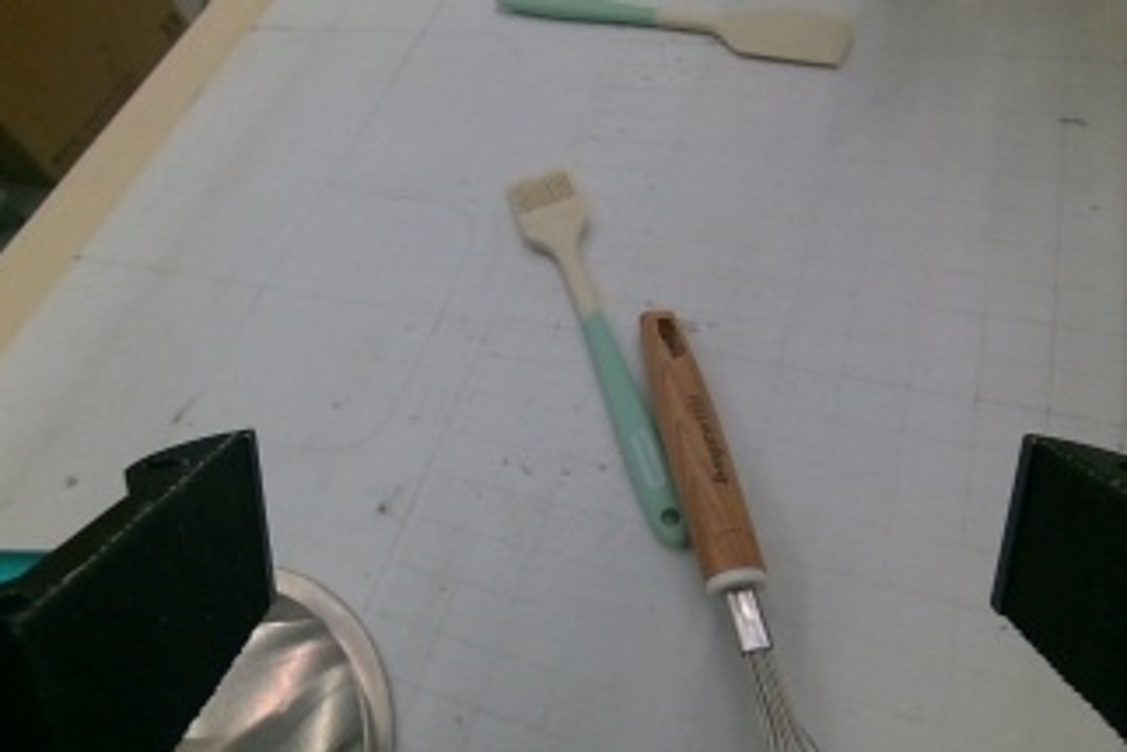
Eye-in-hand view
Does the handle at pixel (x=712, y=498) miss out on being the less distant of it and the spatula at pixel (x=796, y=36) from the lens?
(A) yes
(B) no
B
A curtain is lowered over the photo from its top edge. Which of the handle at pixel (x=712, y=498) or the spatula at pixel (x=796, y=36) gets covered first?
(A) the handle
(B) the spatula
B
